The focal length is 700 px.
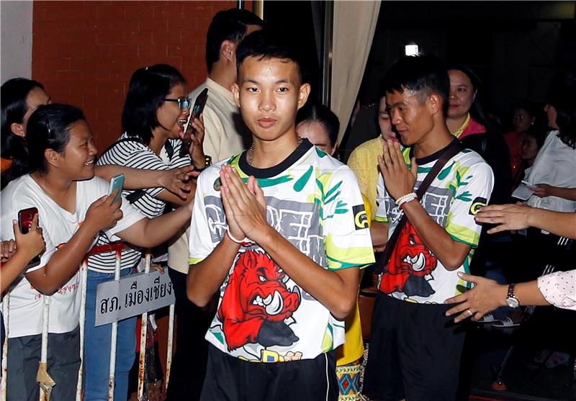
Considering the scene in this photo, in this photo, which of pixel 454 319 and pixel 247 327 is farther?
pixel 454 319

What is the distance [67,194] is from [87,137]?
0.28m

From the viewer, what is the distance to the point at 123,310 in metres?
3.61

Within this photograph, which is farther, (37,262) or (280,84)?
(37,262)

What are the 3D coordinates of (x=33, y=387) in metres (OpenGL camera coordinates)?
(-1.10, -0.81, -3.05)

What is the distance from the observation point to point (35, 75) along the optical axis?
6.08 metres

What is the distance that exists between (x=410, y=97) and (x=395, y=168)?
0.38 metres

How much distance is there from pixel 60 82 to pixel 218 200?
4320 mm

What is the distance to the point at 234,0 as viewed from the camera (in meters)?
5.52

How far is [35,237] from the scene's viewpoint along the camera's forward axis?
262cm

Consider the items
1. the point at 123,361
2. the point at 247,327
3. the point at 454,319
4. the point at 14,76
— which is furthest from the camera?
the point at 14,76

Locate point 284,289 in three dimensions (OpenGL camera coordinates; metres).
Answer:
(-0.01, -0.27, -2.12)

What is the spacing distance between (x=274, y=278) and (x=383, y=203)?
1366 millimetres

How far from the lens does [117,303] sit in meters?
3.55

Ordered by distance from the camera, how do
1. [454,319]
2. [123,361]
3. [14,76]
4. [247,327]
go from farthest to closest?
1. [14,76]
2. [123,361]
3. [454,319]
4. [247,327]

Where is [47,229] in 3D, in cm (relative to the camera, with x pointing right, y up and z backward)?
(-104, -12, -305)

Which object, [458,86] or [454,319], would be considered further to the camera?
[458,86]

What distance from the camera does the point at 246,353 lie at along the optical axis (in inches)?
83.7

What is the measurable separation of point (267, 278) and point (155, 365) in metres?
2.32

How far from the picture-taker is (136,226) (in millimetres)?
3357

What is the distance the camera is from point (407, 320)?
3066mm

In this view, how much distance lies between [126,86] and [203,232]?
3.91 meters

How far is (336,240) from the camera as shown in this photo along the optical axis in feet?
6.88
